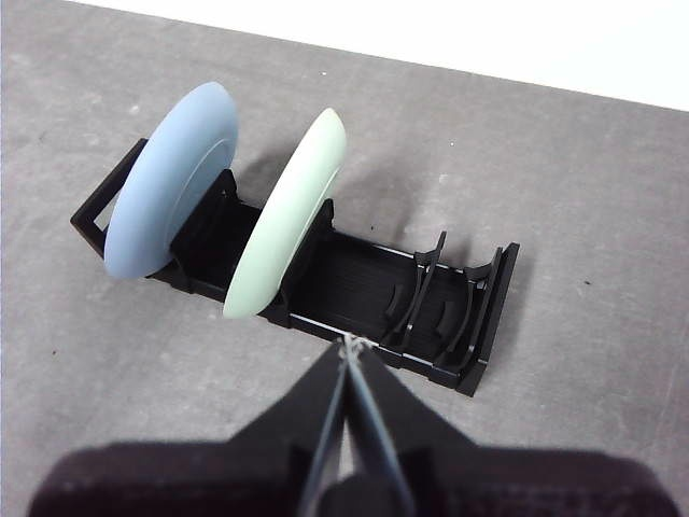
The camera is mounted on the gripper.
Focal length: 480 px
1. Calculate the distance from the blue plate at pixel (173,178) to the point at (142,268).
3.9 inches.
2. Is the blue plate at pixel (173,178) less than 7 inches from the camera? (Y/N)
N.
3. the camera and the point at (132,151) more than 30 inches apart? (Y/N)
N.
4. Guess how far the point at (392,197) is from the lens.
21.9 inches.
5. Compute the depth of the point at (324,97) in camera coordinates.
25.6 inches.
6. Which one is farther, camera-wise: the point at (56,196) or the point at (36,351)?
The point at (56,196).
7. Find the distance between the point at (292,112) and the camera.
25.1 inches.
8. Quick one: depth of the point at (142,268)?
16.8 inches.
